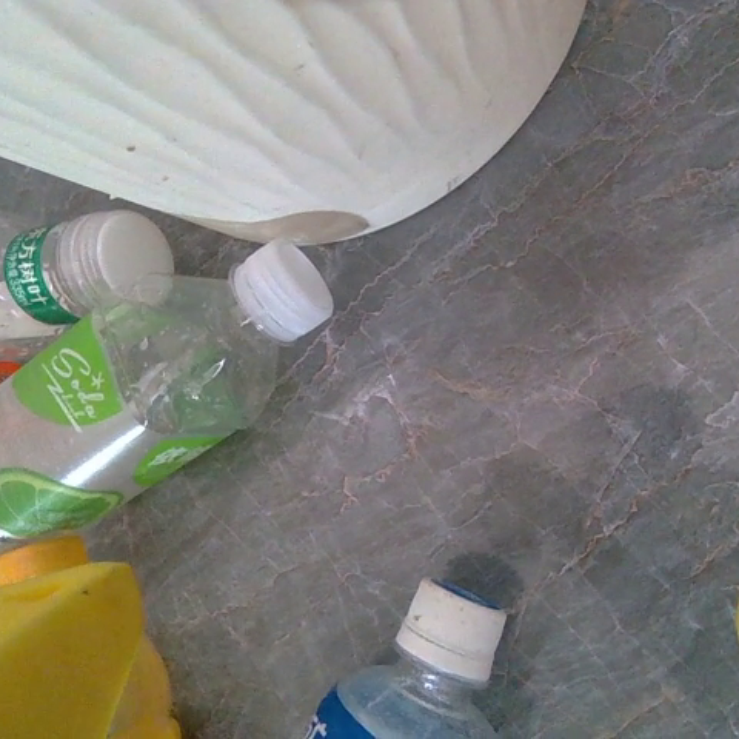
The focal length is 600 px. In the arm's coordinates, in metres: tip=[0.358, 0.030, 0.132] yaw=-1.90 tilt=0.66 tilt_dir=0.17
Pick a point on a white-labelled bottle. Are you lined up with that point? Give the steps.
White-labelled bottle: at (16, 280)
Where the gripper would land, going straight down: (560, 508)
Error right in the picture ≈ -0.193 m
Error up in the picture ≈ 0.083 m
Picture right, in the arm's axes = (cos(yaw), sin(yaw)) = (cos(-1.90), sin(-1.90)) = (-0.323, -0.946)
Picture up, in the arm's axes = (-sin(yaw), cos(yaw)) = (0.946, -0.323)
Move = error right * picture right + error up * picture up = -0.193 * (-0.323, -0.946) + 0.083 * (0.946, -0.323) = (0.141, 0.156) m
Goal = tip + move = (0.358, 0.030) + (0.141, 0.156) = (0.499, 0.186) m
Distance to move = sqrt(0.141^2 + 0.156^2) = 0.210 m
Lined up (within 0.02 m)? 0.210 >= 0.02, so no
